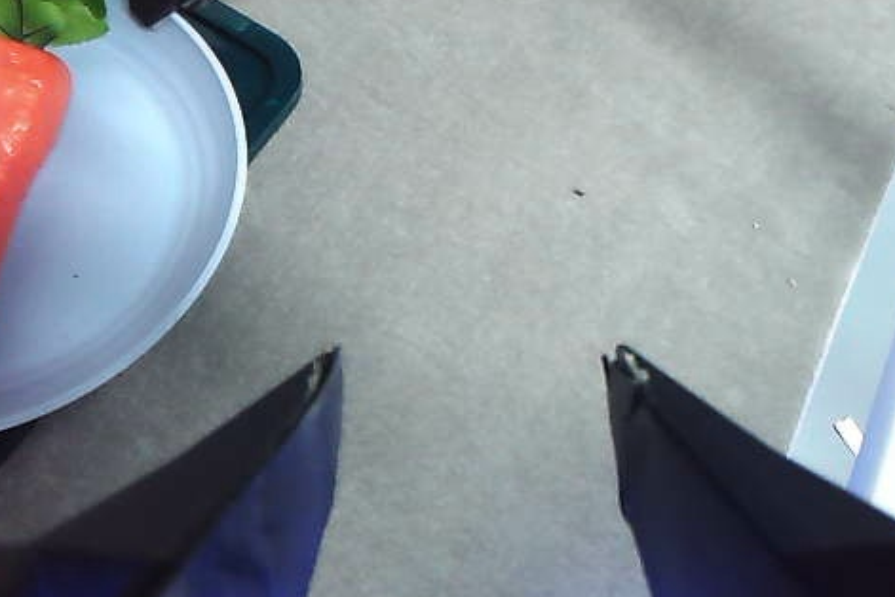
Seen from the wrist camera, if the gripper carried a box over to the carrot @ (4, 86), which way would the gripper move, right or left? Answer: left
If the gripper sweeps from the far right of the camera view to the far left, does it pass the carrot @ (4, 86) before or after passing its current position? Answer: after
